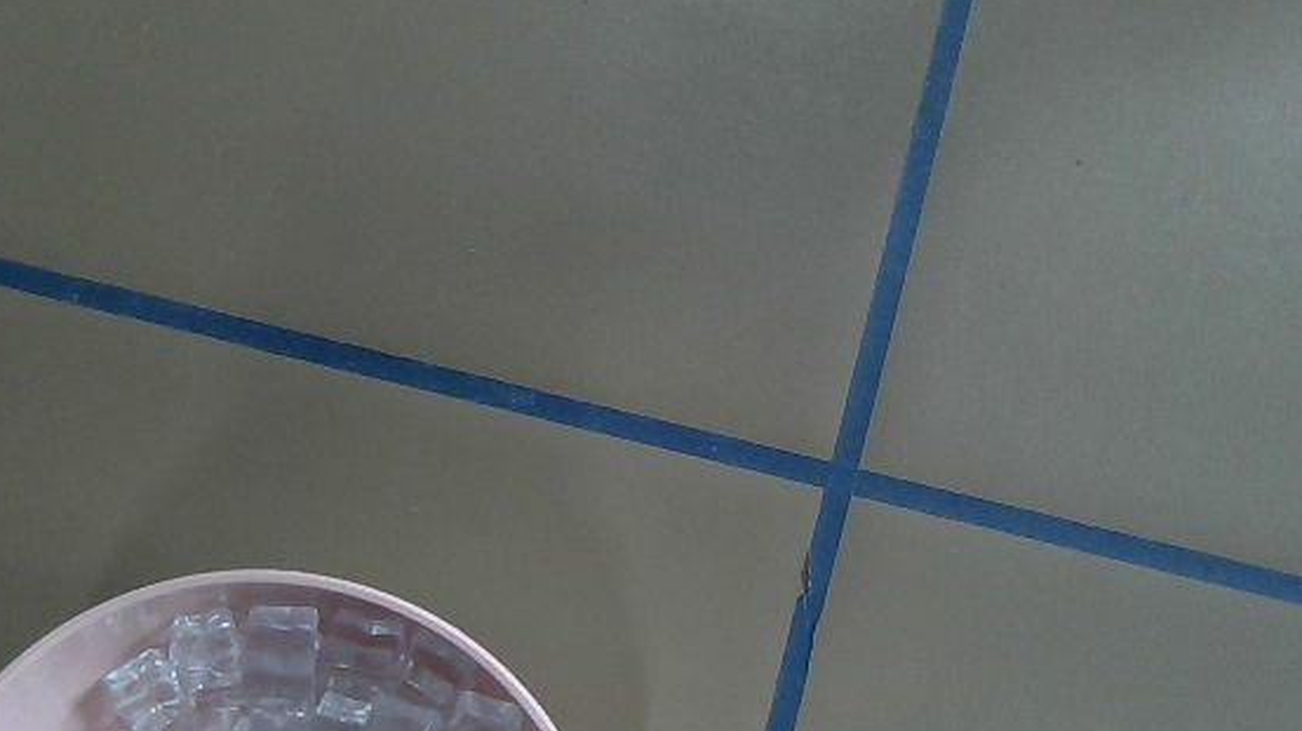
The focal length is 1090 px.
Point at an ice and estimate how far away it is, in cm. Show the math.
Position in the image: (144, 685)
Opposite edges: (127, 661), (166, 723)
Apparent size = sqrt((166 - 127)^2 + (723 - 661)^2) = 73 px
Real size ≈ 2.3 cm
Depth = focal length * real size / apparent size = 1090 * 2.3 / 73 = 34.3 cm
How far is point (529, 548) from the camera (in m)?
0.40
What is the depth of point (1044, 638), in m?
0.40
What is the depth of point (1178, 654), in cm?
39.9
